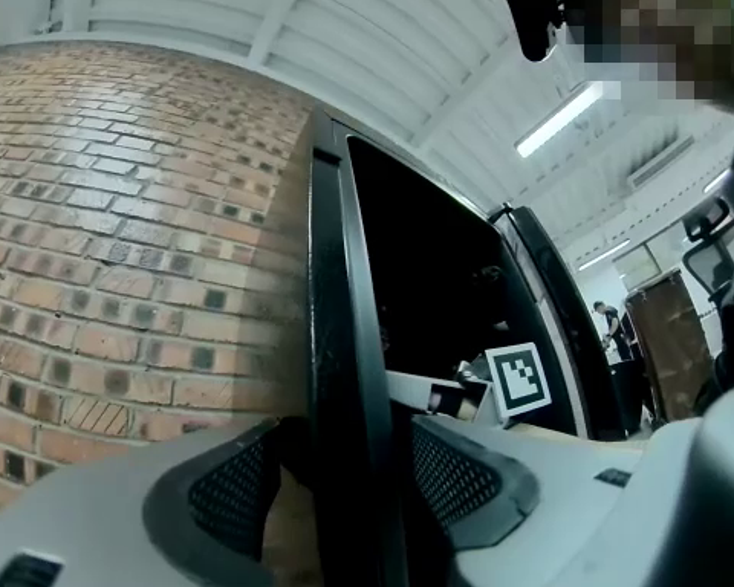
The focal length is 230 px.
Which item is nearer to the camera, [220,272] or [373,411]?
[373,411]

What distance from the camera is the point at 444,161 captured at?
218.8 cm

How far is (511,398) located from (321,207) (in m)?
0.219

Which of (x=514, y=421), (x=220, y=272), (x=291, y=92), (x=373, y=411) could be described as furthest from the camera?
(x=291, y=92)

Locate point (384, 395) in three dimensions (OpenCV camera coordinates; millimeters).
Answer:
(8, 46, 100)

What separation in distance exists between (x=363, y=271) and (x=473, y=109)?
252.2 centimetres

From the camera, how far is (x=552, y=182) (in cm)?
235.6

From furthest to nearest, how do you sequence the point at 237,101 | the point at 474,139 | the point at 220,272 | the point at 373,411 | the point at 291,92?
the point at 474,139, the point at 291,92, the point at 237,101, the point at 220,272, the point at 373,411

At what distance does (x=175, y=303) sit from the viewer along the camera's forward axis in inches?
13.89

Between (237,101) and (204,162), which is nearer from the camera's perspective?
(204,162)

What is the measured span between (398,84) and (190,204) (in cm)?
194.9

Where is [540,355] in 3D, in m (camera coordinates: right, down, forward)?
(0.257, 0.090, 0.294)

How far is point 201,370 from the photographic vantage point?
0.336 m

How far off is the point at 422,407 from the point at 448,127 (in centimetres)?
246.6

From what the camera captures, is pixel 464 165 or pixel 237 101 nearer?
pixel 237 101

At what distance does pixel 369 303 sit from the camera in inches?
4.58

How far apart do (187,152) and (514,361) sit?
0.862 metres

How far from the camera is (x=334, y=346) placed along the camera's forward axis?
10.3 cm

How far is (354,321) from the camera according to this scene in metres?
0.103

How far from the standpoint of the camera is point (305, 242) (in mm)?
122

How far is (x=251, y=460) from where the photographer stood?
7.2cm

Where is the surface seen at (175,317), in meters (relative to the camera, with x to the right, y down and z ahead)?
(-0.351, 0.043, 0.344)

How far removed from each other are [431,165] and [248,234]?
7.535 feet
